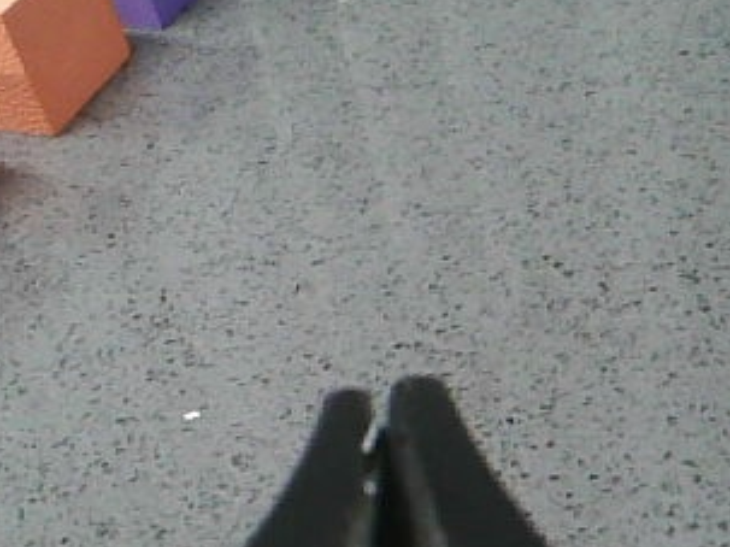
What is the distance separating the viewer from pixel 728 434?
318 millimetres

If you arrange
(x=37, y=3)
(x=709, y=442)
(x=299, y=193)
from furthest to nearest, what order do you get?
1. (x=37, y=3)
2. (x=299, y=193)
3. (x=709, y=442)

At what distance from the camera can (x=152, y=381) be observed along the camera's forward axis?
0.37 meters

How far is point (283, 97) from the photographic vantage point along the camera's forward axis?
1.569ft

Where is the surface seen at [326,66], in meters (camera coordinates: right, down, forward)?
(-0.016, -0.086, 0.489)

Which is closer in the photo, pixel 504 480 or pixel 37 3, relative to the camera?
pixel 504 480

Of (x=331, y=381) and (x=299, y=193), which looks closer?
(x=331, y=381)

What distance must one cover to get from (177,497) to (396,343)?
0.08 metres

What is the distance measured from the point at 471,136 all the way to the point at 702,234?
0.323ft

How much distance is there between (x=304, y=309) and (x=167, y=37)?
20.3 centimetres

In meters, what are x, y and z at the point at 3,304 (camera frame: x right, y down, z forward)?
(-0.124, 0.010, 0.415)

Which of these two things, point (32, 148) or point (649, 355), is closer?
point (649, 355)

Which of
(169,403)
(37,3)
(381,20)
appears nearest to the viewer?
(169,403)

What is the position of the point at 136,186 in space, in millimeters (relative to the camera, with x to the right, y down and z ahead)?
(-87, -33, 451)

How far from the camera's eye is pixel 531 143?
424mm

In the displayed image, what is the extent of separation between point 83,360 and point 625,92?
215 mm

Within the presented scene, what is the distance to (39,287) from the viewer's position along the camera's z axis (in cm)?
41.8

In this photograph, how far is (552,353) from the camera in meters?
0.35

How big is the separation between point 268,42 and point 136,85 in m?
0.06

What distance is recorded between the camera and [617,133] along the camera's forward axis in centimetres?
41.9

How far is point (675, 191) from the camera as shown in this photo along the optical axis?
391mm

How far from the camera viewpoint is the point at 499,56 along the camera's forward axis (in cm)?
47.0

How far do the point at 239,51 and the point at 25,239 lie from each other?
0.13 metres
